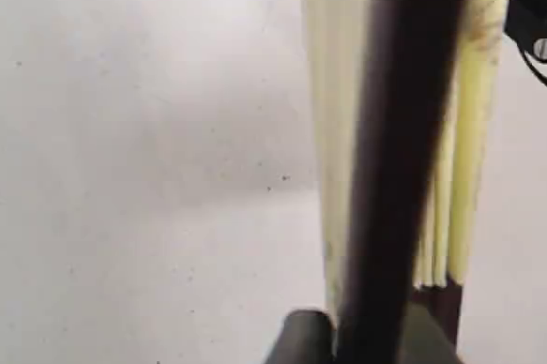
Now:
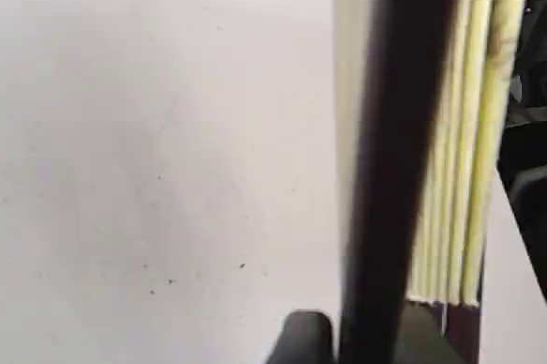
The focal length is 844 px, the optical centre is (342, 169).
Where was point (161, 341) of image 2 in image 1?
[284, 235]
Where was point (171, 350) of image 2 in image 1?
[293, 243]
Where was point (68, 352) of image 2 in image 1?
[200, 246]
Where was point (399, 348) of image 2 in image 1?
on the gripper
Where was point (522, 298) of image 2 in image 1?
out of view
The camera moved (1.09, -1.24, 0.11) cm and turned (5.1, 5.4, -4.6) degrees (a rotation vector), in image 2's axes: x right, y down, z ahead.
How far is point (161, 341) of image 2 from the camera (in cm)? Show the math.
In image 1: (284, 235)
Lens distortion: small
Corrected for the turn = (284, 235) rotated by (-5.1, -5.4, 4.6) degrees = (194, 304)
Shift in y = 304 - 341 = -37 px
Pixels from centre = 304 - 169 = 135 px
Depth = (focal length * move down - pixels from centre * move ahead) / shift = (844 * (-1.24) - 135 * 0.11) / (-37) = (-1046.56 - 14.85) / (-37) = -1061.41 / (-37) = 28.7 cm
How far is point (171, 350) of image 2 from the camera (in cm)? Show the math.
In image 1: (293, 243)
Lens distortion: small
Corrected for the turn = (293, 243) rotated by (-5.1, -5.4, 4.6) degrees = (202, 313)
Shift in y = 313 - 350 = -37 px
Pixels from centre = 313 - 169 = 144 px
Depth = (focal length * move down - pixels from centre * move ahead) / shift = (844 * (-1.24) - 144 * 0.11) / (-37) = (-1046.56 - 15.84) / (-37) = -1062.4 / (-37) = 28.7 cm
